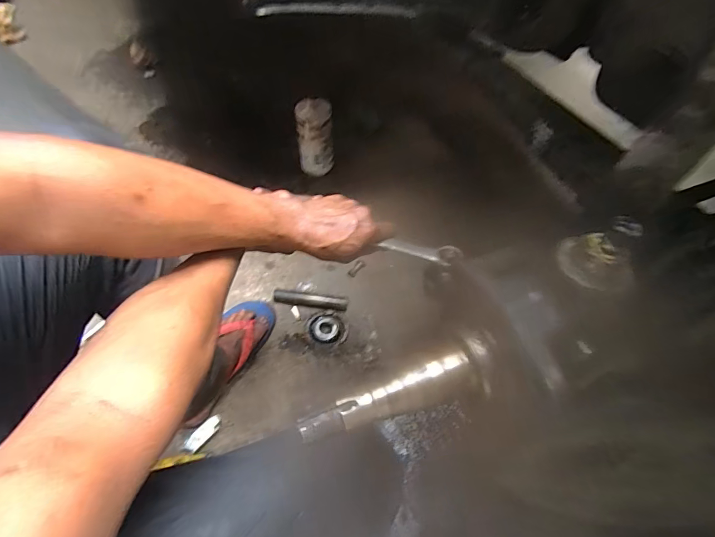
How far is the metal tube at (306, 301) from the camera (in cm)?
84.7
